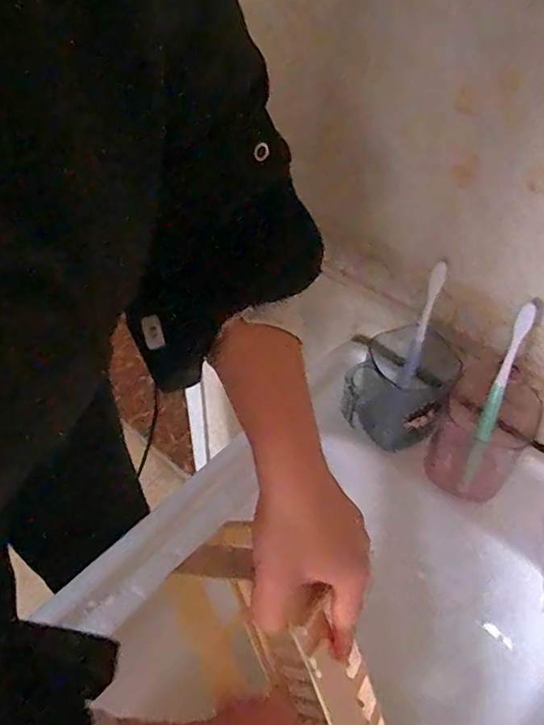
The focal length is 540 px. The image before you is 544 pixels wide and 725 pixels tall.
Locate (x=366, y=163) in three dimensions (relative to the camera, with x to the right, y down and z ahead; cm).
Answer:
(9.0, -18.9, 50.7)

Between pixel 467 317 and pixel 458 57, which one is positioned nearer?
pixel 458 57

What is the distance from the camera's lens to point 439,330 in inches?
21.02

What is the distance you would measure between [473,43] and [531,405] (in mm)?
323

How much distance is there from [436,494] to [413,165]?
1.015ft

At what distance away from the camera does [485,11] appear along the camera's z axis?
14.27 inches

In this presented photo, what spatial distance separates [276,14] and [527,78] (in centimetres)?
23.3

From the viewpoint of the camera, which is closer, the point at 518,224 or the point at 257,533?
the point at 257,533

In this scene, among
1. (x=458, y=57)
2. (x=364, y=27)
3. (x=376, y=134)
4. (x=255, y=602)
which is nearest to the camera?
(x=255, y=602)

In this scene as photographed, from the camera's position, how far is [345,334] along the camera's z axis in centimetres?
61.5

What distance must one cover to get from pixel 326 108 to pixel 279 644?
1.540 ft

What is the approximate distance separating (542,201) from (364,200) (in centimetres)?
17.0

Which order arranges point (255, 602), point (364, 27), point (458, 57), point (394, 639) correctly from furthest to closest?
point (394, 639) > point (364, 27) > point (458, 57) > point (255, 602)

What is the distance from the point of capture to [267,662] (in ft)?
1.410

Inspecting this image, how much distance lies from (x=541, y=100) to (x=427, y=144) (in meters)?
0.106

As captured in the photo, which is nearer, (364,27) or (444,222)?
(364,27)

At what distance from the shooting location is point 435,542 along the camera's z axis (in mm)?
524

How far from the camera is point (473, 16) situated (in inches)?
14.62

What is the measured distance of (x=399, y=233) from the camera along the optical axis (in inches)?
20.59

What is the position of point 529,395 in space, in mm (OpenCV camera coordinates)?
(250, 32, 517)

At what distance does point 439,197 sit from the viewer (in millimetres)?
477

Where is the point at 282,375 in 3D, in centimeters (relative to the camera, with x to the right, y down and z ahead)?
(0.7, 0.9, 34.6)

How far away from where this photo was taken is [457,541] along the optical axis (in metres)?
0.510
